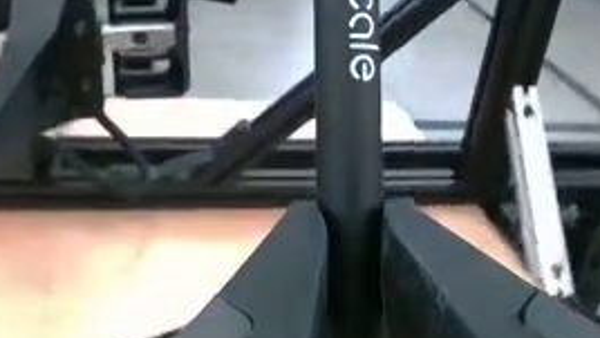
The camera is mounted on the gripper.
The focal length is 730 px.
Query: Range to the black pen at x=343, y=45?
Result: 10.4 centimetres
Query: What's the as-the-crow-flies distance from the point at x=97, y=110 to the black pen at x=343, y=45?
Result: 20.9 centimetres
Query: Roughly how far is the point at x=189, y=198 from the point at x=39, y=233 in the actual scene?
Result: 10.7 centimetres
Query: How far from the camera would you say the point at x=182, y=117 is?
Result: 62.1 centimetres
